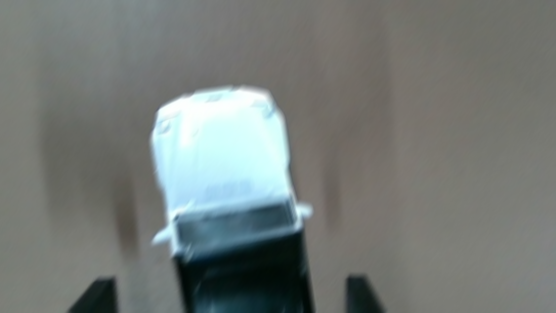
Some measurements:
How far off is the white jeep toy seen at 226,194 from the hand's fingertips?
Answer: about 2.2 inches
